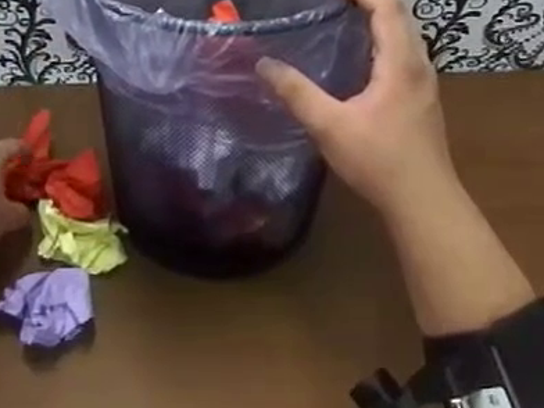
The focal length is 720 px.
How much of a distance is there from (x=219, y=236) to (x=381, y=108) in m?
0.219

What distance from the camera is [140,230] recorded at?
0.660 m

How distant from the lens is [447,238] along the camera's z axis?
445mm

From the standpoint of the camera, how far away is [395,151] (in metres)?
0.451

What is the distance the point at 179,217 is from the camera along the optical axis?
611 millimetres

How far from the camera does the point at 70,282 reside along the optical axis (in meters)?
0.576

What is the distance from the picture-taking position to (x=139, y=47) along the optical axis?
450 mm

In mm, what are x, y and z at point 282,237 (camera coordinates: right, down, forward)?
(8, 27, 653)

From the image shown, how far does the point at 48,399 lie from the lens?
547mm

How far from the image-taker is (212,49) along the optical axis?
0.442m

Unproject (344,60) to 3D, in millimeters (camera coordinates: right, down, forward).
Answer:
(47, -94, 482)

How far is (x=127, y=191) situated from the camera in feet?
2.080

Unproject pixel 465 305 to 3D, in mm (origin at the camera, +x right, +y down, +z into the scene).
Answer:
(104, 53, 446)
